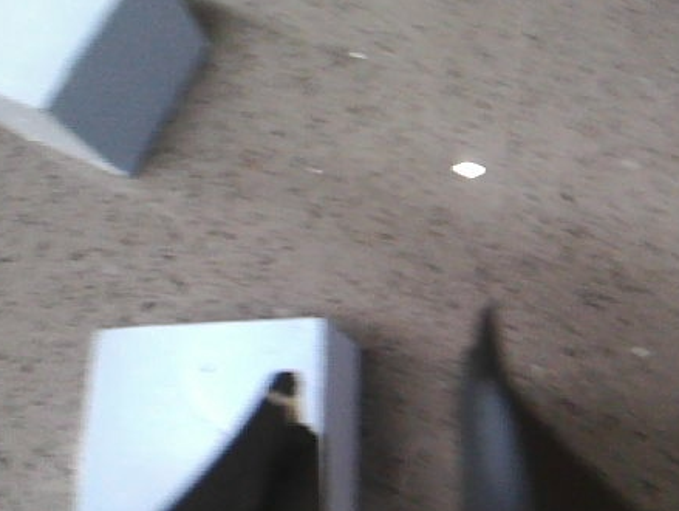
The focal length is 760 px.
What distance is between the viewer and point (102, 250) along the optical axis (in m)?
0.271

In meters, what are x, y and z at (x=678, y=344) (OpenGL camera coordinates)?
(0.104, -0.027, -0.233)

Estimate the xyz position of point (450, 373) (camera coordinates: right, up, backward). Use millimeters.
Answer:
(35, -37, -242)

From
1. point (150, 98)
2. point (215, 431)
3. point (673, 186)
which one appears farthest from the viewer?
point (150, 98)

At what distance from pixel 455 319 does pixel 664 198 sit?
78 millimetres

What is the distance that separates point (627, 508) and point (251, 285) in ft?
0.632

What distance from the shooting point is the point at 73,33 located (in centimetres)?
22.5

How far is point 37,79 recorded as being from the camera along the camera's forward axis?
22.3 cm

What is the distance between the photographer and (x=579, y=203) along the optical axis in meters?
0.248

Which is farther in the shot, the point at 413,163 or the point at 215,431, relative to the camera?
the point at 413,163

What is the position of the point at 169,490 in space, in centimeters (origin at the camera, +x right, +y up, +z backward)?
(-4.0, -5.5, -18.5)

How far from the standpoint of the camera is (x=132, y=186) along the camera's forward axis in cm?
27.5

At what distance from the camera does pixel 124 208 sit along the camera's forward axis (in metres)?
0.274

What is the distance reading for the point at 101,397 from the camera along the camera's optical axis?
0.639 ft

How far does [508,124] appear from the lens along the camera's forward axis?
259mm

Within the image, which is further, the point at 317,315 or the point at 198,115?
the point at 198,115

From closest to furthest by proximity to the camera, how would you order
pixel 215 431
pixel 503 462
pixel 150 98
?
pixel 503 462 < pixel 215 431 < pixel 150 98

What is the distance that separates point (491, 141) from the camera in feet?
0.847

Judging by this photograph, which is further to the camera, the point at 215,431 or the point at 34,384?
the point at 34,384

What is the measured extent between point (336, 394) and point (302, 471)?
0.352ft

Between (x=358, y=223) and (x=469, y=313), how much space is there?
0.048 meters
